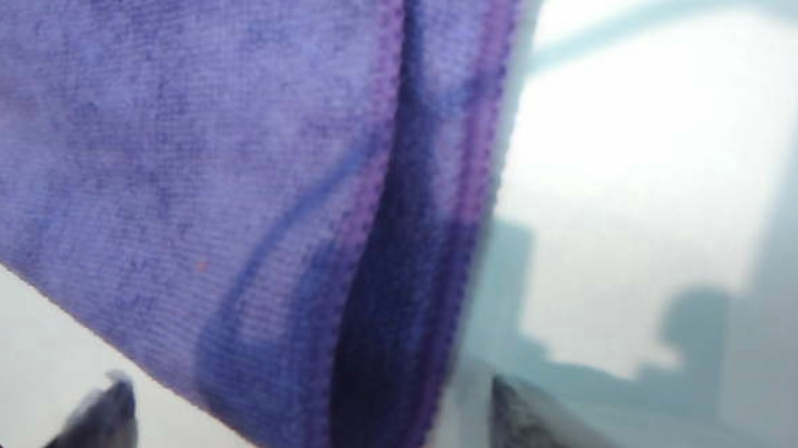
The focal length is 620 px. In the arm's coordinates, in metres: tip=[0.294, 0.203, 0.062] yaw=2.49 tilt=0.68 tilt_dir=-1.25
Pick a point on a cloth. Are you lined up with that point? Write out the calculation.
Cloth: at (220, 33)
Going straight down, the gripper lands at: (319, 378)
Error right in the image ≈ -0.036 m
Error up in the image ≈ 0.052 m
Image right, in the arm's axes = (cos(yaw), sin(yaw)) = (cos(2.49), sin(2.49)) = (-0.795, 0.606)
Image up, in the arm's axes = (-sin(yaw), cos(yaw)) = (-0.606, -0.795)
Move = error right × image right + error up × image up = -0.036 × (-0.795, 0.606) + 0.052 × (-0.606, -0.795) = (-0.003, -0.063) m
Target = tip + move = (0.294, 0.203) + (-0.003, -0.063) = (0.291, 0.140) m
Length of the move = √((-0.003)² + (-0.063)²) = 0.063 m
Lined up (within 0.02 m)? 0.063 ≥ 0.02, so no
